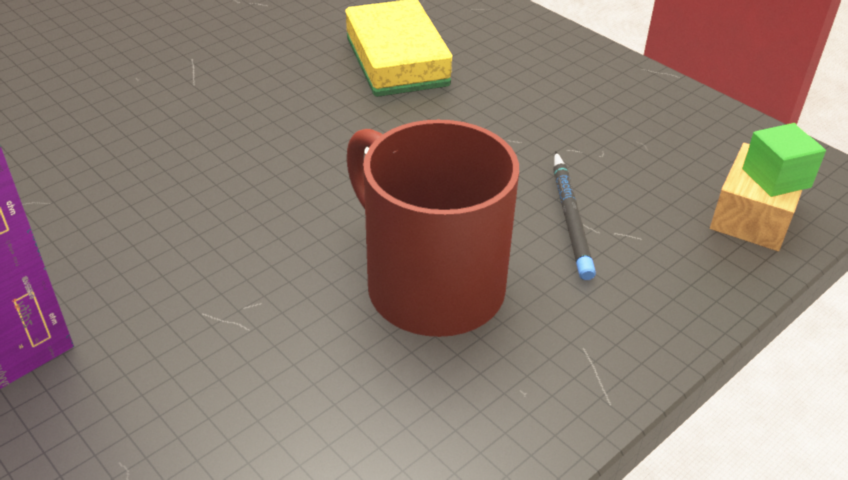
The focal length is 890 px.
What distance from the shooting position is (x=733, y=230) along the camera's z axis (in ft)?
1.714

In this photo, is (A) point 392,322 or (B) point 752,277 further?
(B) point 752,277

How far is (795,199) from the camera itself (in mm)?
504

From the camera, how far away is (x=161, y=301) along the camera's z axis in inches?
18.82

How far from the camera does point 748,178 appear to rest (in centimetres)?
51.7

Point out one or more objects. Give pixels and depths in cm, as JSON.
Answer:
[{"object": "block", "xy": [752, 209], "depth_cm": 50.8}, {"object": "mug", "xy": [431, 247], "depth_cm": 42.1}]

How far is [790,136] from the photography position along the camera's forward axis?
1.644ft

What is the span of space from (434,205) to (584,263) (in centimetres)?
8.9

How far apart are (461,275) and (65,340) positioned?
201mm

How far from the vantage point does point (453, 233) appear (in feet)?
1.364

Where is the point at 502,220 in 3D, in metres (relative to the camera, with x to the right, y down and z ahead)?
(0.038, -0.009, 0.428)

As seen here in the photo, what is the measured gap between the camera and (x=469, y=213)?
0.410 m

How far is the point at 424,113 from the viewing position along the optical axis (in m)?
0.616

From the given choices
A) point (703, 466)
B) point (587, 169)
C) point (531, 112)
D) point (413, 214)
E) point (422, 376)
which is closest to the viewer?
point (413, 214)

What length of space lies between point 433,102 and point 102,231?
23.9 cm

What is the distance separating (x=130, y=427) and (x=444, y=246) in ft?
0.556

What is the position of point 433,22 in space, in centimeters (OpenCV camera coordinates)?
(0.8, -17.3, 71.2)

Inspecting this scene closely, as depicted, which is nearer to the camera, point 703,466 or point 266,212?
point 266,212
